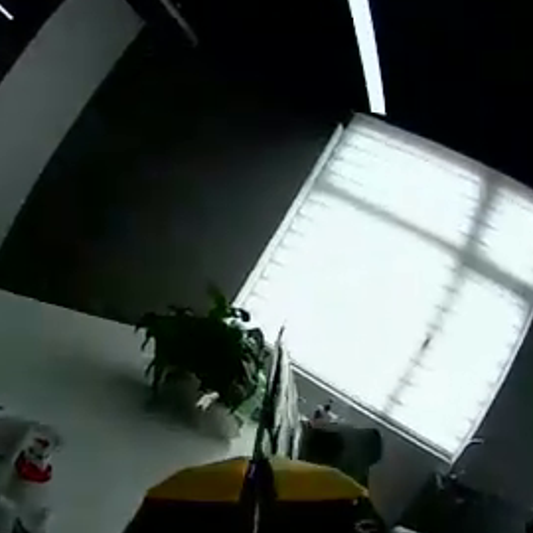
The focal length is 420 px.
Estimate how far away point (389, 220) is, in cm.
260.7
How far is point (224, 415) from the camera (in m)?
1.146
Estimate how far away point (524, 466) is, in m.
1.830
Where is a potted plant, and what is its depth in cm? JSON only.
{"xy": [208, 368], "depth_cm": 112.8}
